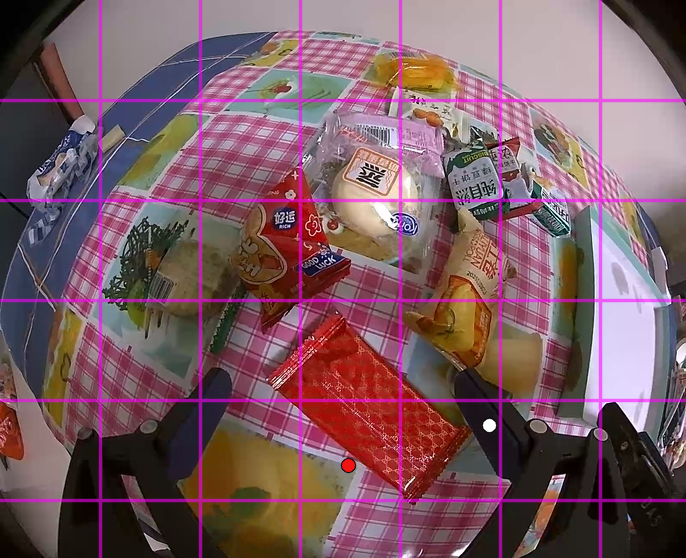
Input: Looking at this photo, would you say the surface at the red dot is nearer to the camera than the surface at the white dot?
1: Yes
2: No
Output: 2
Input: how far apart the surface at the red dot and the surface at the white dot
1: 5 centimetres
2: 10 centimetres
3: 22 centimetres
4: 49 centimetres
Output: 2
